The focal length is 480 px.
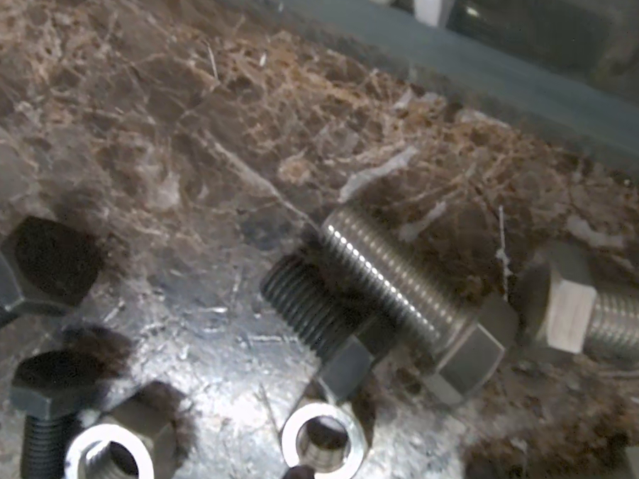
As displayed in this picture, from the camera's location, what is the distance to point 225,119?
132 millimetres

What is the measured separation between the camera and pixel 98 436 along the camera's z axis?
134 millimetres

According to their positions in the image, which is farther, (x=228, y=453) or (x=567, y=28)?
(x=228, y=453)

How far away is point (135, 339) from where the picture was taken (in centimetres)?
14.3

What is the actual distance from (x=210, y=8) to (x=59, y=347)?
9.7 cm

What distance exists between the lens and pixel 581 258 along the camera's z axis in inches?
4.03

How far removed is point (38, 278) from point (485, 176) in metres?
0.112

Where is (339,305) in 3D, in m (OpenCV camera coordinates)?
(0.006, 0.015, 0.119)

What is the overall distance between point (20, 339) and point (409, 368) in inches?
4.33

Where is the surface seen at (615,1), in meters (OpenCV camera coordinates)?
(0.074, -0.055, 0.107)

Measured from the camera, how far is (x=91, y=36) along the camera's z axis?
0.136 metres

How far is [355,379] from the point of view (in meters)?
0.109

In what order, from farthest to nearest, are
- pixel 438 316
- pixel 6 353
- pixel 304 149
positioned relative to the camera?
pixel 6 353, pixel 304 149, pixel 438 316

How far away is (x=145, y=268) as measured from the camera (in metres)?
0.141

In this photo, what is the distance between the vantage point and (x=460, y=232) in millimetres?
122

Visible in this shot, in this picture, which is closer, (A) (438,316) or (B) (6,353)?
(A) (438,316)

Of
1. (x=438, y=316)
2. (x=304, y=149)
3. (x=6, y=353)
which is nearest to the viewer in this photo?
(x=438, y=316)

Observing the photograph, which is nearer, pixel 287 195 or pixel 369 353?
pixel 369 353

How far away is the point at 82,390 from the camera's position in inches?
5.30

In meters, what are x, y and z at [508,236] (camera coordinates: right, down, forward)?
(0.050, -0.001, 0.120)

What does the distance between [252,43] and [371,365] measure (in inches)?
3.24
